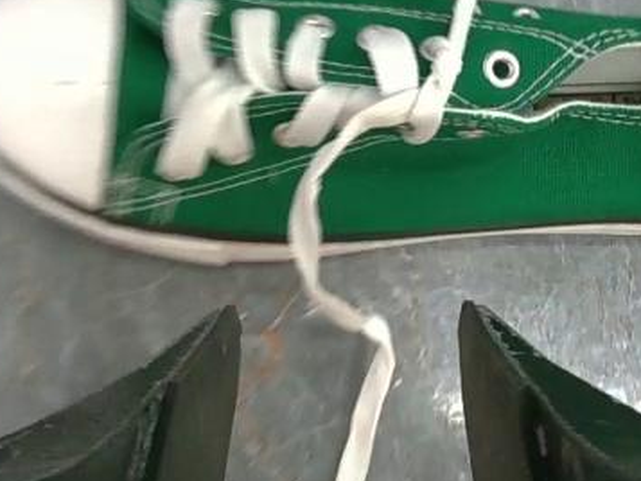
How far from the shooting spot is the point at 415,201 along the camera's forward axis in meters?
0.21

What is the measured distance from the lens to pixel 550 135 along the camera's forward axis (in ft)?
0.65

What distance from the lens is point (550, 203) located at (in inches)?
8.06

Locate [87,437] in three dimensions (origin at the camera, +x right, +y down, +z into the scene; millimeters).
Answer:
(-27, 23, 83)

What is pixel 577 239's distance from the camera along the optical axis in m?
0.24

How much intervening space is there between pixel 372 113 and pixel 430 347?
0.10 m

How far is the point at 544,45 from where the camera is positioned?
17.8cm

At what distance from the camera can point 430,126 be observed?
0.17 meters

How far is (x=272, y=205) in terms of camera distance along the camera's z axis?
0.693ft

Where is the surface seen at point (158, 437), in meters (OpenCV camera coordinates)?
(-0.019, 0.024, 0.086)

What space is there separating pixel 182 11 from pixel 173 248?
7.1 cm

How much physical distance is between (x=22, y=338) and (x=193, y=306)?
0.06 meters

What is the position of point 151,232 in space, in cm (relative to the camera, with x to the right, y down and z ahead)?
(-5.1, -0.2, 21.5)

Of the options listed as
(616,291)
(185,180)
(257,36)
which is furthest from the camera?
(616,291)

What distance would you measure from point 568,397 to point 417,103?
0.09 metres

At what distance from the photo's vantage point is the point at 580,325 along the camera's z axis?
0.24m

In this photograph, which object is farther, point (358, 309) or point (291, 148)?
point (358, 309)

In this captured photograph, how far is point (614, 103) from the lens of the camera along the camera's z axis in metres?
0.19

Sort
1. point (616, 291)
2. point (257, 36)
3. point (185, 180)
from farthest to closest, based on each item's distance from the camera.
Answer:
point (616, 291) → point (185, 180) → point (257, 36)

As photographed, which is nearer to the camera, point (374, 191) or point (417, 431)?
point (374, 191)

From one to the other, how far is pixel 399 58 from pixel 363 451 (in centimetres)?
13.6

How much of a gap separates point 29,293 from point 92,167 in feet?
0.21
